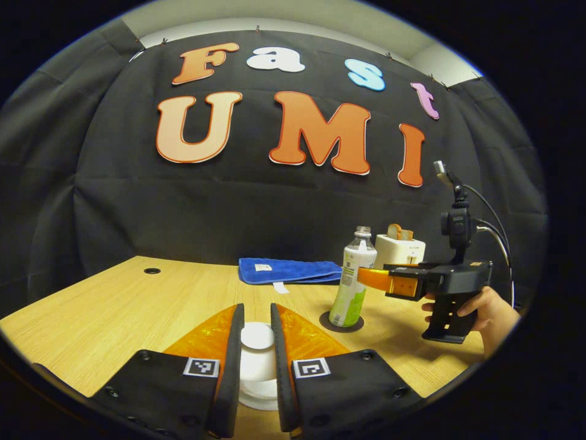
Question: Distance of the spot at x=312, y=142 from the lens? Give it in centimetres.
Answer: I'd estimate 63.1 cm.

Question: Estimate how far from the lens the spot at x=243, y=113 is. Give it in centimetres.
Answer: About 58.9 cm.

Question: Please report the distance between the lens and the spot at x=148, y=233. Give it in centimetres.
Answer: I'd say 60.6 cm.

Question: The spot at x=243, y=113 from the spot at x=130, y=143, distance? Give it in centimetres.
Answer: Estimated: 46.5 cm.

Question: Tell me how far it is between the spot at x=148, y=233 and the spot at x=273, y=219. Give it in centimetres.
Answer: They're about 50.0 cm apart.

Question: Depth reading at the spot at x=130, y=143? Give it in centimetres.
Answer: 50.7 cm.

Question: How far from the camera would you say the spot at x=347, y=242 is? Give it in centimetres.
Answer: Approximately 72.4 cm.

